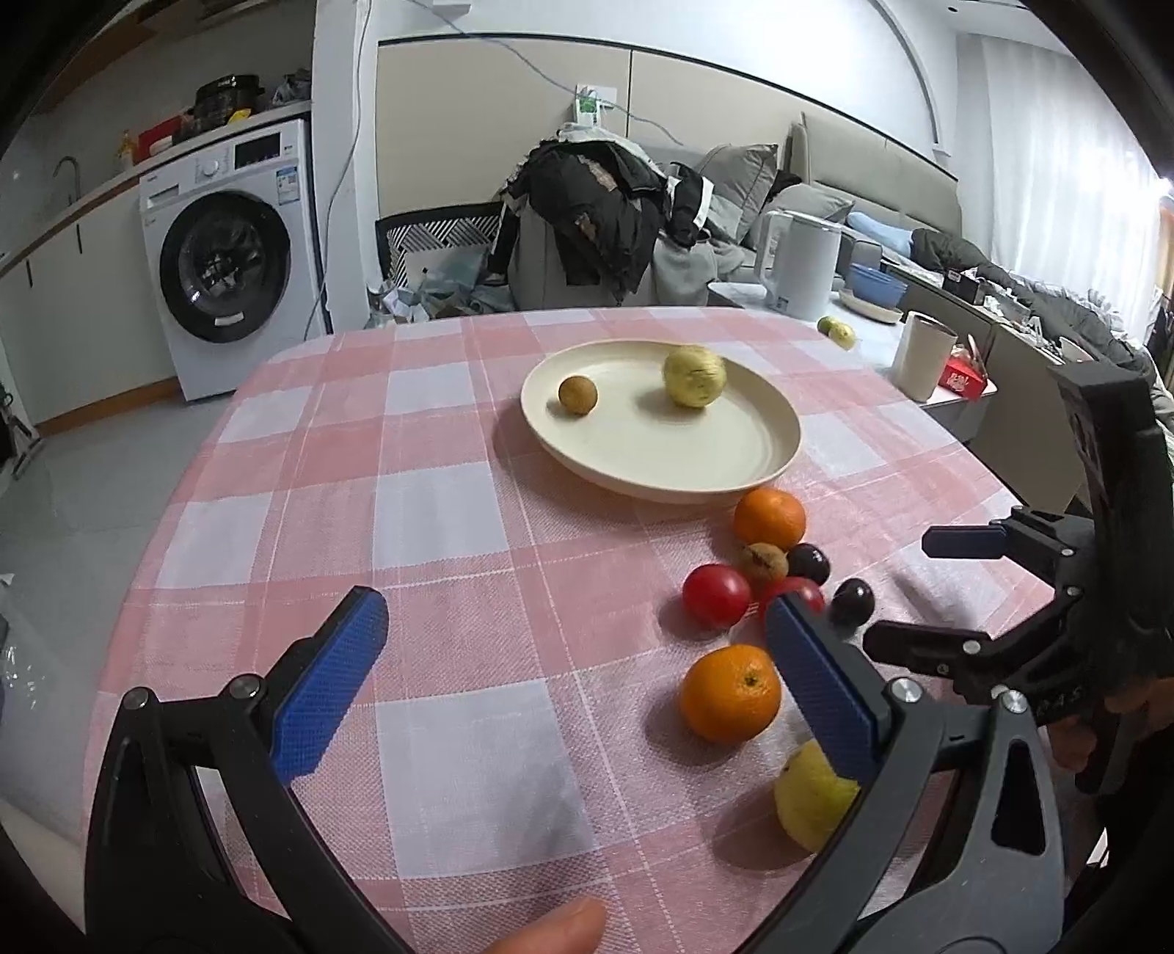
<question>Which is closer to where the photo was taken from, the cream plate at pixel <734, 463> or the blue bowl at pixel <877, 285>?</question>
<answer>The cream plate</answer>
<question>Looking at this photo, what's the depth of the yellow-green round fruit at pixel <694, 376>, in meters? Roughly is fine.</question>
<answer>Roughly 0.39 meters</answer>
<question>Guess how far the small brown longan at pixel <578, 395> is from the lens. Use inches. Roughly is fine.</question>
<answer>Roughly 15 inches</answer>
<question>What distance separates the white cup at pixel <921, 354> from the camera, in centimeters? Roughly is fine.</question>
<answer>Roughly 68 centimeters</answer>
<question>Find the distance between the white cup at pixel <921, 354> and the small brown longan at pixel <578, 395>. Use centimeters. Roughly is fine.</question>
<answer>Roughly 76 centimeters</answer>
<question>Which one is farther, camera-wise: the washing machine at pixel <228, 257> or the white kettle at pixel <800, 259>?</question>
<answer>The washing machine</answer>
